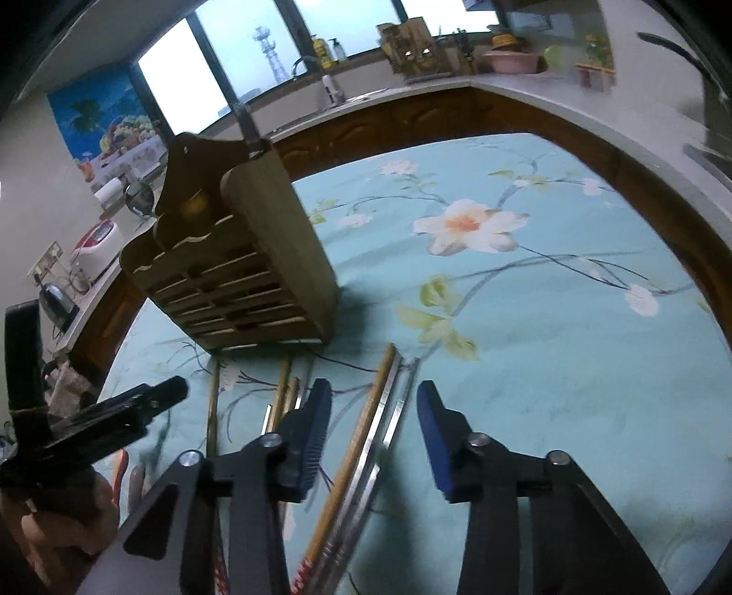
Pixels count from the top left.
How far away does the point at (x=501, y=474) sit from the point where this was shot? 61 mm
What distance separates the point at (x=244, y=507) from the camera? 51 mm
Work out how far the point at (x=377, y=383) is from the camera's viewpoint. 164 mm
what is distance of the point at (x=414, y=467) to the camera 128 mm
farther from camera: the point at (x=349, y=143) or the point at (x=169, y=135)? The point at (x=169, y=135)
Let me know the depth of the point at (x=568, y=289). 160 mm
